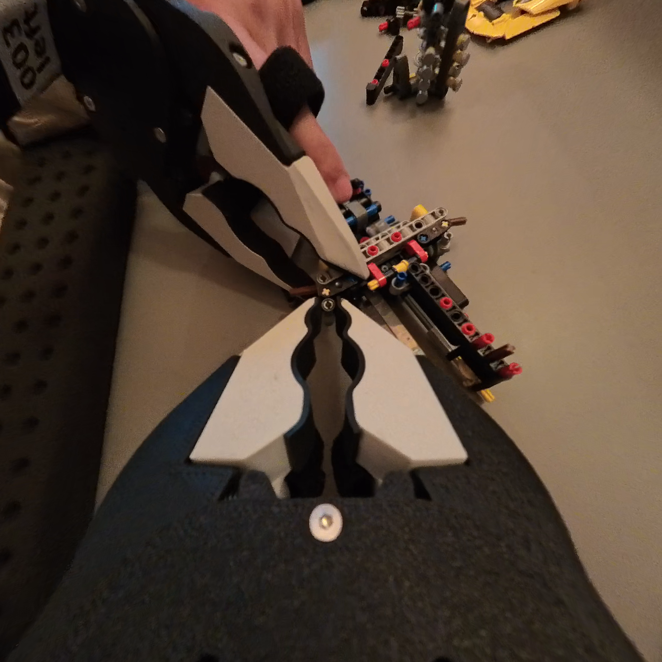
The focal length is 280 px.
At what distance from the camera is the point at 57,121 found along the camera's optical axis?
225 mm

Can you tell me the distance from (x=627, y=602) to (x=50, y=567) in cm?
27.5

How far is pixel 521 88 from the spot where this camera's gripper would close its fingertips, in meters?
0.234

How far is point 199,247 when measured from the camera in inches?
8.22

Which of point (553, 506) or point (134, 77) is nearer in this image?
point (553, 506)

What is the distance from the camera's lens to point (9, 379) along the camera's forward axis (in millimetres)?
171

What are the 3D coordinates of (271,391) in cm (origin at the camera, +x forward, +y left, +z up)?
(8.2, 1.8, -1.8)

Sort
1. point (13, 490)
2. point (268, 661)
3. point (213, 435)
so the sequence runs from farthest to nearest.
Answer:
point (13, 490) → point (213, 435) → point (268, 661)

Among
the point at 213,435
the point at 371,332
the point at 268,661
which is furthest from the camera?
the point at 371,332

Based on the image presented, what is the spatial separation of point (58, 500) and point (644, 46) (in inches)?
19.51

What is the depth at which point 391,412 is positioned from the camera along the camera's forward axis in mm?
75

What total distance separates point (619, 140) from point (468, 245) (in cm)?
13.0

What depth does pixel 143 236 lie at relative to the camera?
8.61 inches

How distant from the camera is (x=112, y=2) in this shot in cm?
9.7

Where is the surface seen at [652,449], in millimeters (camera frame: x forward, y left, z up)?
(137, -158, -58)

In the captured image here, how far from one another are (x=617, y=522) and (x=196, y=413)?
192mm

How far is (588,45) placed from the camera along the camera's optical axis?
0.712ft

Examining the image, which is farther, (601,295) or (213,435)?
(601,295)

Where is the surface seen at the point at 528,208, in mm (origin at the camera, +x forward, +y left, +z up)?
(184, -130, 81)

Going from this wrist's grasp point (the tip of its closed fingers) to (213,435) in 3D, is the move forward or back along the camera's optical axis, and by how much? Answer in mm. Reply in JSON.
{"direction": "back", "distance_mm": 83}

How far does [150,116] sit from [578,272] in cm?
24.0

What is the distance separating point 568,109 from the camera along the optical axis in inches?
7.95

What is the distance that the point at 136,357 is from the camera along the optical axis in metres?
0.188

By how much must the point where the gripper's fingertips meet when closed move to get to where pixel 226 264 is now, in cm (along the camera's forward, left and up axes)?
(4.9, 7.5, 3.3)

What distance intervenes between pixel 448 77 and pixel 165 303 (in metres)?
0.265

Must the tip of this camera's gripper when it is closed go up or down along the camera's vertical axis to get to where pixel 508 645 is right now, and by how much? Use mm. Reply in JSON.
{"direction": "down", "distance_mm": 57}
